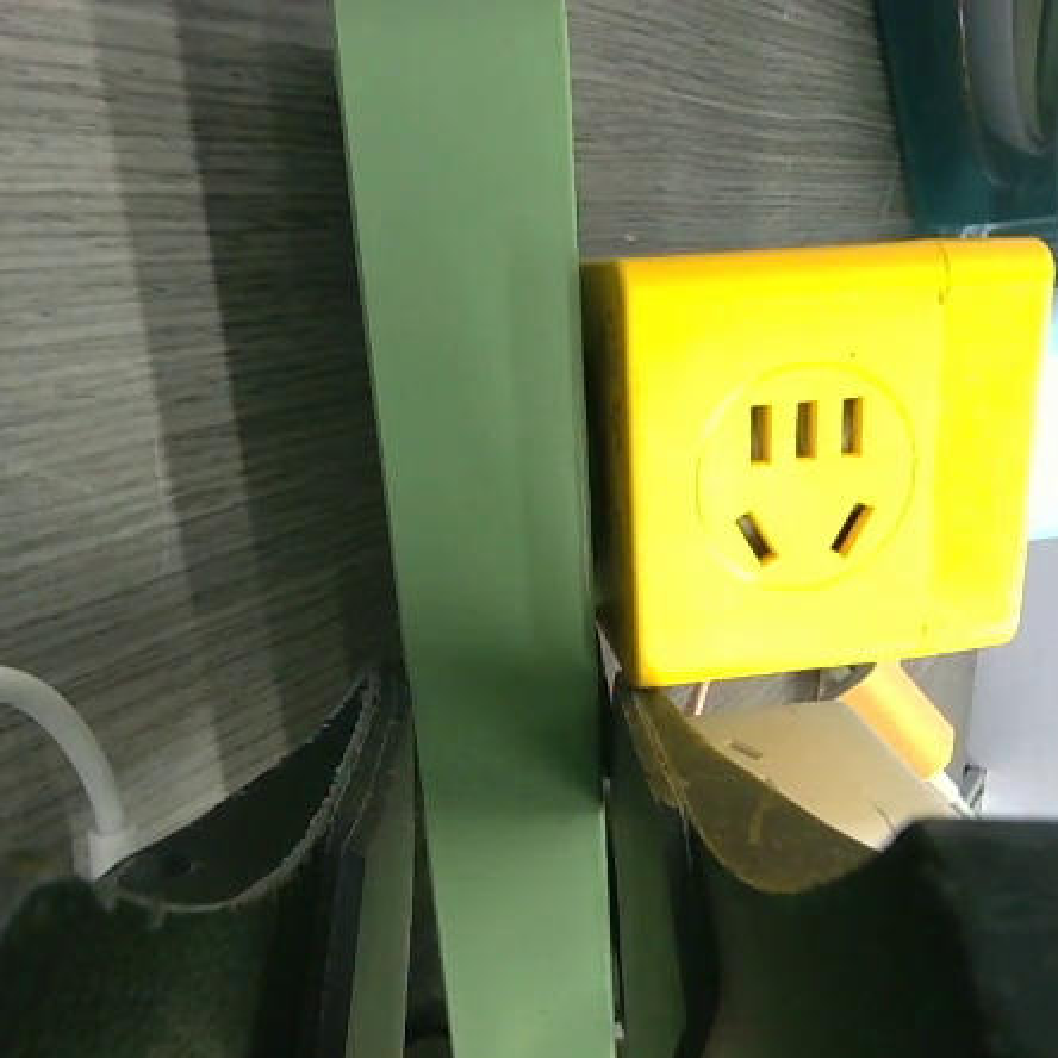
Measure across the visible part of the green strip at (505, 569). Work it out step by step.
Real size ≈ 2.6 cm
Opposite edges: (396, 575), (589, 565)
Size in pixels = sqrt((589 - 396)^2 + (575 - 565)^2) = 193 px
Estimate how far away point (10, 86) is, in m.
0.111
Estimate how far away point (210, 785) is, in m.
0.150
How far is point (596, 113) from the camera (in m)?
0.201
